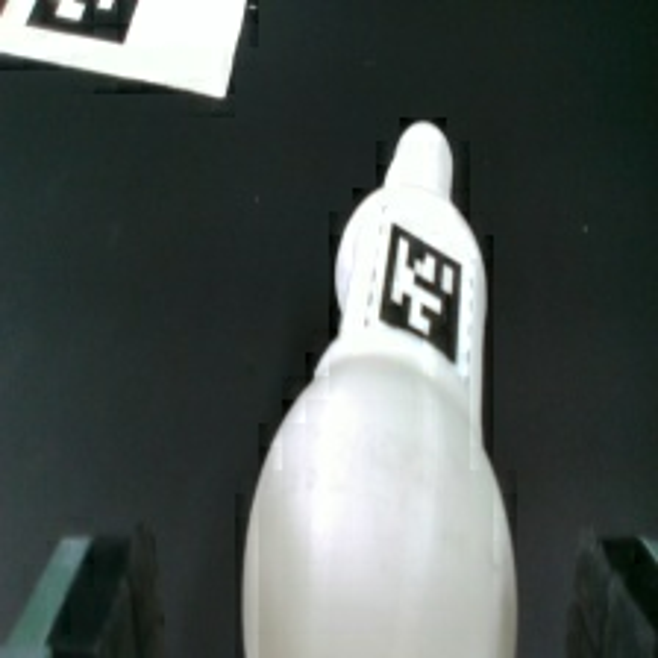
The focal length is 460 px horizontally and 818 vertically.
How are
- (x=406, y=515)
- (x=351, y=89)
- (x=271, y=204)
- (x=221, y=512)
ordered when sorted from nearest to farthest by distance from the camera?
(x=406, y=515)
(x=221, y=512)
(x=271, y=204)
(x=351, y=89)

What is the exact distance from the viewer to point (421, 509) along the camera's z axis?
85 millimetres

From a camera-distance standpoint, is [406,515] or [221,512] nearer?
[406,515]

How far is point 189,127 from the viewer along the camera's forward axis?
192 mm

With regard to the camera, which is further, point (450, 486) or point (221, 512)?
point (221, 512)

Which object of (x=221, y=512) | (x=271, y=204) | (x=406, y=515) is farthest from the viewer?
(x=271, y=204)

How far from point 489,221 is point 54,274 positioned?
0.532 feet

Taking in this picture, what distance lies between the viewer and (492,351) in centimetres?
16.1

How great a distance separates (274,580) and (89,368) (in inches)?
3.99

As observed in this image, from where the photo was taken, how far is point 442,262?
123 millimetres

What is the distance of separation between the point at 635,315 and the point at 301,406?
13.3cm

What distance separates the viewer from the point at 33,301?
0.544 ft

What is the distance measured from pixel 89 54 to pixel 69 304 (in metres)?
0.075

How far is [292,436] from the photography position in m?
0.097

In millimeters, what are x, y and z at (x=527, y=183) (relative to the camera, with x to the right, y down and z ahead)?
(77, -31, 185)

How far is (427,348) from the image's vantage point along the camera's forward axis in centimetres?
10.9

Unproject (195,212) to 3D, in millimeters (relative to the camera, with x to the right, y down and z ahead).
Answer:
(-53, -24, 179)

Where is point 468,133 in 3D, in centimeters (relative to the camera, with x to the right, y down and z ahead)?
(5.6, -4.4, 19.3)

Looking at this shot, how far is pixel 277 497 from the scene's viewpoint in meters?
0.093

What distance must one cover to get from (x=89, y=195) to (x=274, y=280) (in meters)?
0.076

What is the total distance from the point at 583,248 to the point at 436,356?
98 millimetres

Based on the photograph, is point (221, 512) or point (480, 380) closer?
point (480, 380)

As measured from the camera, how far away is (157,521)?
0.466 feet
